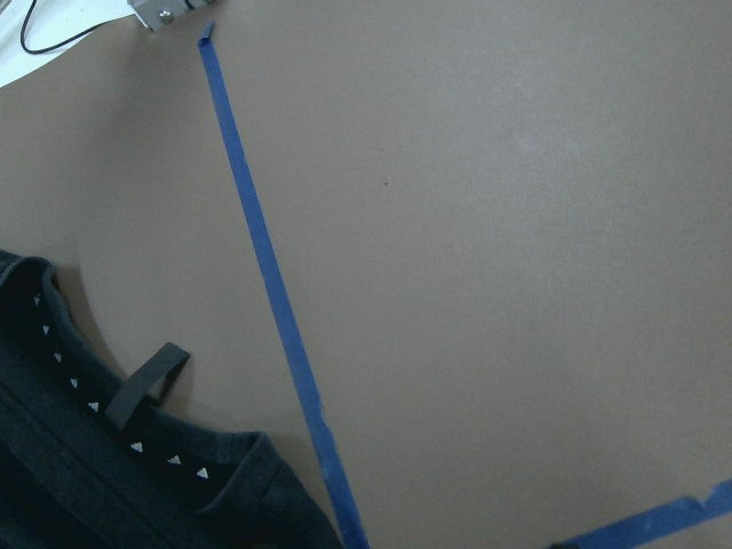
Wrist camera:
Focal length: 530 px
What is the depth value of the spot at (352, 239) in m?

0.274 metres

Tell me the distance from the viewpoint to the spot at (661, 239). (Unit: m)

0.235 metres

What's the range from the camera to the spot at (641, 261) in m?

0.233 metres

Please report the distance between the lens and the spot at (71, 333). (Unit: m)

0.288 metres

Depth reading at the spot at (359, 203) in m?

0.281 metres

